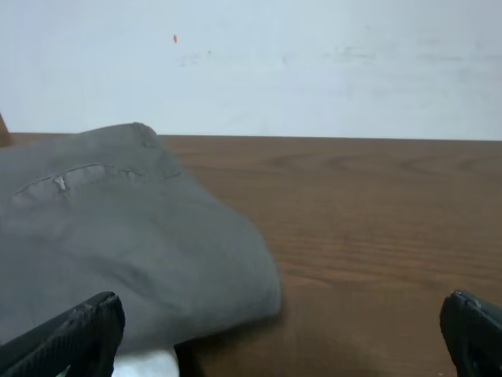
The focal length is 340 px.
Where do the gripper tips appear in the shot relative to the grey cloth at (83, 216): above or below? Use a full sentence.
In the shot, the gripper tips are below the grey cloth at (83, 216).

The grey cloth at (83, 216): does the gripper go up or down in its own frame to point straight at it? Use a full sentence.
In the gripper's frame, pointing straight at the grey cloth at (83, 216) requires the gripper to move down.

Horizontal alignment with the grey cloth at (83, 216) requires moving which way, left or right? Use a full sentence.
Relative to the gripper, the grey cloth is on the left.

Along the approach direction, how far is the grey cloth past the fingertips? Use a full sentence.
The forward offset of the grey cloth from the gripper's fingertips along the gripper's pointing direction is 10.9 centimetres.

